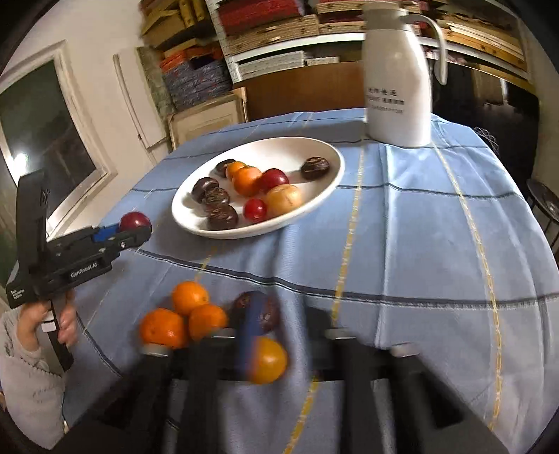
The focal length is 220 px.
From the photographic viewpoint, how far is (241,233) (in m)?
0.216

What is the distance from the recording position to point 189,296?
17.5 cm

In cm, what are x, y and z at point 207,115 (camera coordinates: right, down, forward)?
(-46.1, -72.7, 122.3)

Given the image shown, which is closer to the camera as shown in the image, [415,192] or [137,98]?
[415,192]

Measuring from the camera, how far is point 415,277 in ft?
0.541

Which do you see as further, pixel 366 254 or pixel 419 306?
pixel 366 254

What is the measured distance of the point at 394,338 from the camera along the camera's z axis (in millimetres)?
134

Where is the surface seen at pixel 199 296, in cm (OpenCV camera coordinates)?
(-7.2, 6.2, 17.8)

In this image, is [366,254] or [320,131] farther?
[320,131]

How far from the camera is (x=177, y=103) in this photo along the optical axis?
4.408 ft

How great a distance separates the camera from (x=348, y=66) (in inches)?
33.84

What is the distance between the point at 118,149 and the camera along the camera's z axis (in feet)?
3.513

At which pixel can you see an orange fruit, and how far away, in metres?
(270, 360), 0.119 metres

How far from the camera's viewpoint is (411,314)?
14.2 centimetres

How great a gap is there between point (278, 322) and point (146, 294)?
0.586 ft

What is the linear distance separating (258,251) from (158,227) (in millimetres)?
211

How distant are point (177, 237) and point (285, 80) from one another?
111.8 cm

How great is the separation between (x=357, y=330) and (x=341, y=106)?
3.840 feet
